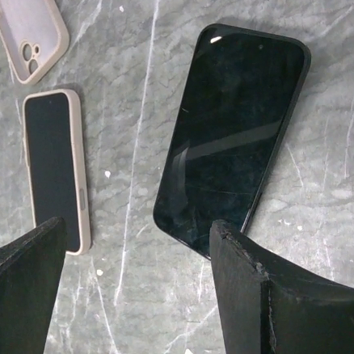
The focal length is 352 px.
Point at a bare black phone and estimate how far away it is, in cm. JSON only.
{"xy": [234, 134], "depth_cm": 21.6}
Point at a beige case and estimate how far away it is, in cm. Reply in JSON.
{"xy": [55, 170], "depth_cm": 32.5}
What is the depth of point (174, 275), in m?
0.273
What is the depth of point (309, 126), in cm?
19.8
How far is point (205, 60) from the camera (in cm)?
22.0
